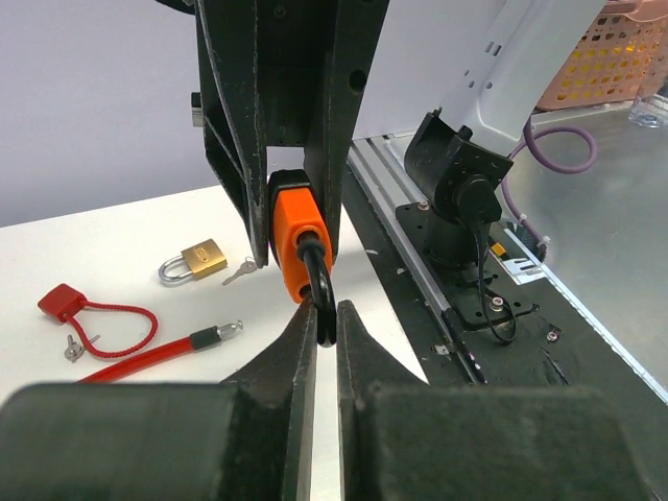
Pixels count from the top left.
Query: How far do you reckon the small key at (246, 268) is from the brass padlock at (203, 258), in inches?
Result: 2.0 inches
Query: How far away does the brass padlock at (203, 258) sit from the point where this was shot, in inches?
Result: 18.1 inches
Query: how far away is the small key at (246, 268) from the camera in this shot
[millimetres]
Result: 460 millimetres
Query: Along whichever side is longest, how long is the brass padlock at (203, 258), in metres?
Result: 0.072 metres
